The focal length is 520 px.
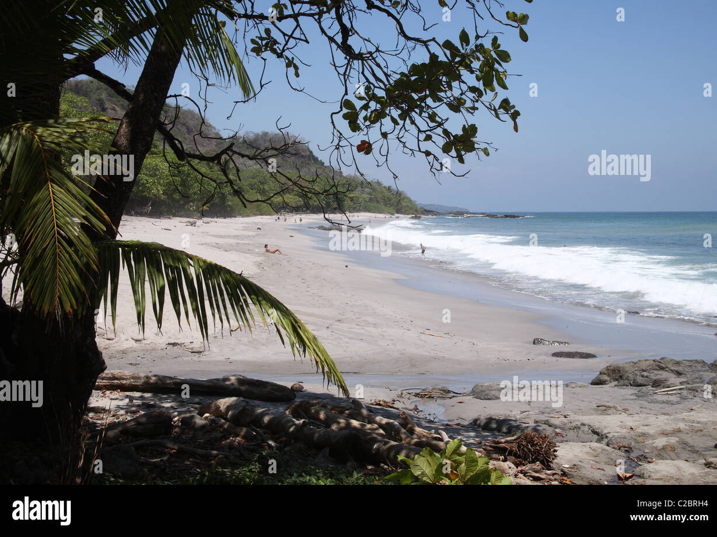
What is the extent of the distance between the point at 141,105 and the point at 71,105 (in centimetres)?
3079

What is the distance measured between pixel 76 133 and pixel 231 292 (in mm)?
1091

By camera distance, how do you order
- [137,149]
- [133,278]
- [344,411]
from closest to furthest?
[133,278] < [137,149] < [344,411]

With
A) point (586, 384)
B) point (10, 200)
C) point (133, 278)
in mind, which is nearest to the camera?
point (10, 200)

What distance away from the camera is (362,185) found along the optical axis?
708 centimetres

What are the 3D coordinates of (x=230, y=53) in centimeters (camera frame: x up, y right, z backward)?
(144, -86, -349)

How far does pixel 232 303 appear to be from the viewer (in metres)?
2.84

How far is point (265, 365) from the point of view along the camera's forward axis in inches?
326

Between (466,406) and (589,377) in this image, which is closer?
(466,406)

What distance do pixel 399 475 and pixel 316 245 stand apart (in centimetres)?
2886

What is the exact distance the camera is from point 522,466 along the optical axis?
4.36m

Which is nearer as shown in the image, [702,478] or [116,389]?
[702,478]

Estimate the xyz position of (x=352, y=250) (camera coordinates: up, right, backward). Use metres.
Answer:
(1.08, -0.33, -31.36)

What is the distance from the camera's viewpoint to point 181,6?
267 cm

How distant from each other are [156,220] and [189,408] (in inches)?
1425

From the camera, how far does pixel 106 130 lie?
2.40m

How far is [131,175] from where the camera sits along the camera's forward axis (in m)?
3.53

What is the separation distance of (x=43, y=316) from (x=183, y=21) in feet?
5.30

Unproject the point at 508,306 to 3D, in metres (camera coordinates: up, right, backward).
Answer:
(-1.09, 4.34, -15.09)

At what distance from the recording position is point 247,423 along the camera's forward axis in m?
4.69

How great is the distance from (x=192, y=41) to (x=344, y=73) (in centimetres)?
257

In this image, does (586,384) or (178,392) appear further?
(586,384)

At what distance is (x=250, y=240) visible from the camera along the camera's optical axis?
3049 cm
